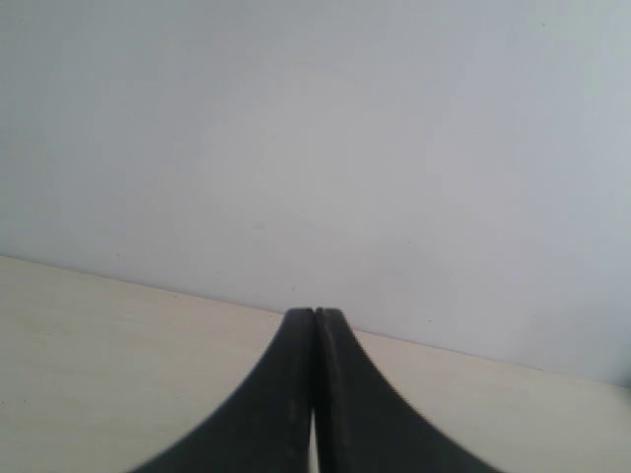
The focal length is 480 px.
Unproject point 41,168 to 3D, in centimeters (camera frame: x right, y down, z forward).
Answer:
(-33.0, -5.6, 59.5)

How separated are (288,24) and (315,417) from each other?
0.562 metres

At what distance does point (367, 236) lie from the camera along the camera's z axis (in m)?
0.734

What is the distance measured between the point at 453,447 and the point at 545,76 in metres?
0.738

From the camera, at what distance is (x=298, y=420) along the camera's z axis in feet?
0.232

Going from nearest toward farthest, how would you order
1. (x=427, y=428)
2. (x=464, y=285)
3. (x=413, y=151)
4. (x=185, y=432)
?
(x=427, y=428) < (x=185, y=432) < (x=413, y=151) < (x=464, y=285)

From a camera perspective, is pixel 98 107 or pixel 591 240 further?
pixel 591 240

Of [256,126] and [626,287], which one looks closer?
[256,126]

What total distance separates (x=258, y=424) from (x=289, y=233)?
2.083 feet

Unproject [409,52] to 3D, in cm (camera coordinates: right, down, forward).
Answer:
(12.5, -21.2, 63.7)

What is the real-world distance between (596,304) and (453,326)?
10.90 inches

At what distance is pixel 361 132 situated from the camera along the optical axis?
667mm

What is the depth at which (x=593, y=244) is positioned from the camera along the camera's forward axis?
32.76 inches

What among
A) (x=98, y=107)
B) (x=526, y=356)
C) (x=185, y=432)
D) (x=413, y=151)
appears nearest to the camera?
(x=185, y=432)

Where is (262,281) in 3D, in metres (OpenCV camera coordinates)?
(-0.076, 0.099, 0.722)

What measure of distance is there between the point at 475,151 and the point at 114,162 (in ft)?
1.638

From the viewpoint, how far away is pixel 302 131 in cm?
64.8

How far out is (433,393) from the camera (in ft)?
2.214

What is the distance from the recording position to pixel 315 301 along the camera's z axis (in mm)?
757

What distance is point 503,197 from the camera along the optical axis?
758 millimetres

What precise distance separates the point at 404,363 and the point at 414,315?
0.333 feet

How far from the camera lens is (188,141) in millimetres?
621

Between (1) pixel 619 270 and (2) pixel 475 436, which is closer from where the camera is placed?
(2) pixel 475 436
